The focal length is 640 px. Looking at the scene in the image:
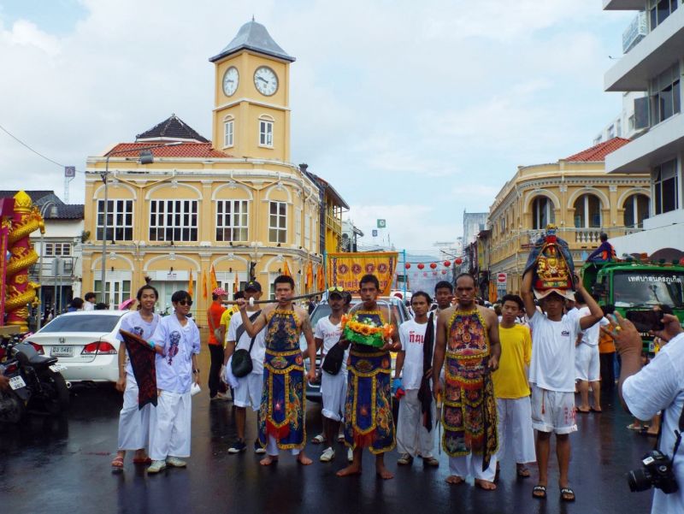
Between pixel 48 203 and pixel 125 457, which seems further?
pixel 48 203

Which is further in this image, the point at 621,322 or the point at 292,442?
the point at 292,442

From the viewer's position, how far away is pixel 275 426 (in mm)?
6504

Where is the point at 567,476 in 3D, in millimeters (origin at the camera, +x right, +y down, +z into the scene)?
(2081, 2030, 5891)

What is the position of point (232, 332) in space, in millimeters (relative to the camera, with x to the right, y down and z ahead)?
(-1302, 892, 7559)

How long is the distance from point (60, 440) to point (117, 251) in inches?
1270

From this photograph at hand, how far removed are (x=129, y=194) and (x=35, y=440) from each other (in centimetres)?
3233

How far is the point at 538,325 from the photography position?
5.85 meters

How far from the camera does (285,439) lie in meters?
6.52

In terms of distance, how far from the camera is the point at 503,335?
6.54 m

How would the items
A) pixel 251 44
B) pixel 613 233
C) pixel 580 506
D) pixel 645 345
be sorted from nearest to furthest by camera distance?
pixel 580 506 → pixel 645 345 → pixel 613 233 → pixel 251 44

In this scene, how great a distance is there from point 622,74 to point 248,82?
2342cm

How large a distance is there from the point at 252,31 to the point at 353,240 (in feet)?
135

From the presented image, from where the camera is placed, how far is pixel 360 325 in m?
6.31

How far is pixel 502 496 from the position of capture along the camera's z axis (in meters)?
5.77

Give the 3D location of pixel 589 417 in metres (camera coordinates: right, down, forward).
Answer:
(3.71, 2.41, 9.55)

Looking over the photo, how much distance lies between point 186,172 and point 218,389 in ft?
93.0

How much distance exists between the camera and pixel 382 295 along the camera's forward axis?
13.0m

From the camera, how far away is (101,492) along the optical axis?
5809 mm

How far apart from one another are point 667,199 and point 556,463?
60.8 ft

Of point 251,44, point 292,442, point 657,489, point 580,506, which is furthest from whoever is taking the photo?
point 251,44

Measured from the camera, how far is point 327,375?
7.16 m

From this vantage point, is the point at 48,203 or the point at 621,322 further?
the point at 48,203
